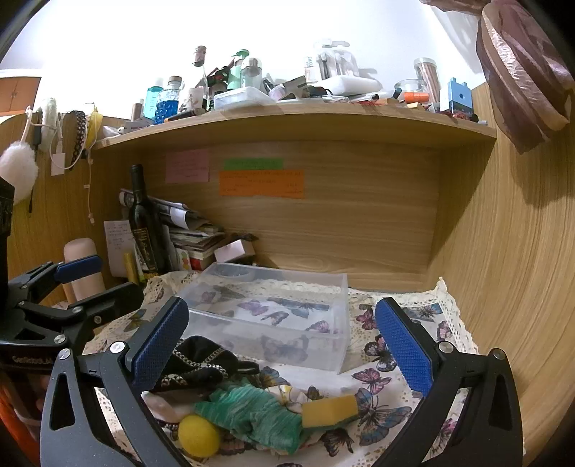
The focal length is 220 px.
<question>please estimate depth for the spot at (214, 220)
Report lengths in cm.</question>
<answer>Approx. 54.9 centimetres</answer>
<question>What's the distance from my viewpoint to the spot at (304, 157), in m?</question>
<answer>Approx. 0.460 metres</answer>
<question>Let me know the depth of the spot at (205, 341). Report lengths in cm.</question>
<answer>Approx. 24.7 centimetres</answer>
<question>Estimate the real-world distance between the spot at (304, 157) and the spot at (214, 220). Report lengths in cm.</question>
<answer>Approx. 27.0 centimetres</answer>
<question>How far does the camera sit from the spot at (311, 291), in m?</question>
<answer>Approx. 0.431 metres</answer>
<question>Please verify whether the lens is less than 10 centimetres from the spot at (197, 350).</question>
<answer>No</answer>
